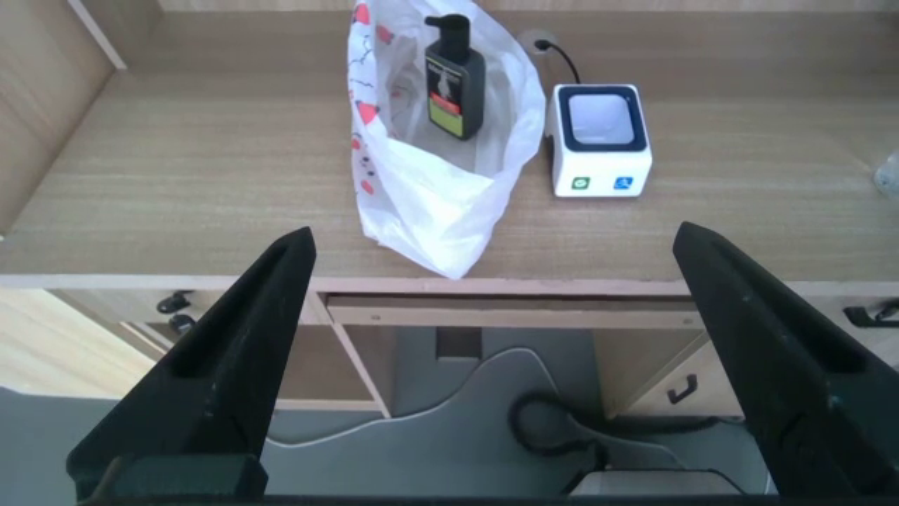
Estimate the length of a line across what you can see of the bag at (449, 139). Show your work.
True span ≈ 20.0 cm
Opposite edges: (351, 139), (540, 139)
Span in the image = 540 - 351 = 189 px
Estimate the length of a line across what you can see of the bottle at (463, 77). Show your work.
True span ≈ 6.5 cm
Opposite edges: (426, 77), (485, 77)
Span in the image = 485 - 426 = 59 px
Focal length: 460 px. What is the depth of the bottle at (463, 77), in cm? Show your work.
Distance from the camera = focal length * true span / span in the image = 460 * 6.5 / 59 = 50.7 cm
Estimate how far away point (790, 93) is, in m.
0.596
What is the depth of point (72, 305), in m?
0.601
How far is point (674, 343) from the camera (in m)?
0.717
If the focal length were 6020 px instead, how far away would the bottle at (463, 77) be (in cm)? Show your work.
Distance from the camera = focal length * true span / span in the image = 6020 * 6.5 / 59 = 663.2 cm
